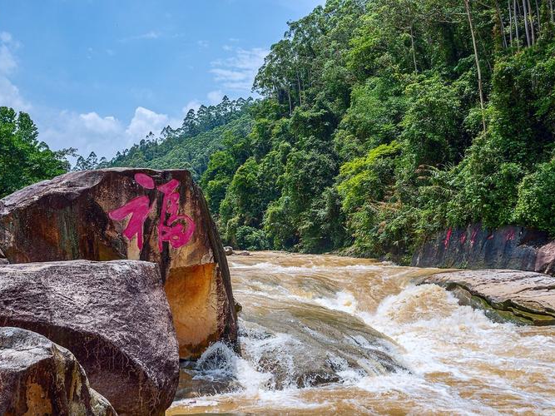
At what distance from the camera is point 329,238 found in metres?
27.8

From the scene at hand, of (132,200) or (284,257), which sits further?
(284,257)

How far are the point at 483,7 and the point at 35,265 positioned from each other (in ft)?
75.1

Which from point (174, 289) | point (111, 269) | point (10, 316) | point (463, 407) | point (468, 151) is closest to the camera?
point (10, 316)

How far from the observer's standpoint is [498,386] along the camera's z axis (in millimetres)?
5498

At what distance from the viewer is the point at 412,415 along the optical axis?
4.51m

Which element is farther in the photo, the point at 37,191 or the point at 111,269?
the point at 37,191

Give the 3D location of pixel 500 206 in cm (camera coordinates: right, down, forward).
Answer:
(607, -3, 1237)

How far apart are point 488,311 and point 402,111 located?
1633cm

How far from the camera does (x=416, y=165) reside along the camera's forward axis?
17886mm

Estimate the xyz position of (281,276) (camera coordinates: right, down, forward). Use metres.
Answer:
(0.10, 1.71, 11.34)

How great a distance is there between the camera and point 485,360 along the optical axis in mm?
6735

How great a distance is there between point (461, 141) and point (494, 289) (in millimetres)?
9833

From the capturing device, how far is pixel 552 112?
12.5 meters

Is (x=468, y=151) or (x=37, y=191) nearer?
(x=37, y=191)

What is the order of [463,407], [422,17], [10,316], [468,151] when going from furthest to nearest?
[422,17], [468,151], [463,407], [10,316]

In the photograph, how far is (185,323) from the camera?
5798mm

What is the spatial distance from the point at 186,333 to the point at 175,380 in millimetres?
2322

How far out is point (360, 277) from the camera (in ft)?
39.9

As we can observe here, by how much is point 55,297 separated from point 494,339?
7426 millimetres

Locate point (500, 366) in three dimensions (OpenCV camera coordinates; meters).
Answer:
(3.14, 2.23, 6.40)

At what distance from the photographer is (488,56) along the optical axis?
2004cm

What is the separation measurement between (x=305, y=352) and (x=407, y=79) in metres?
21.0
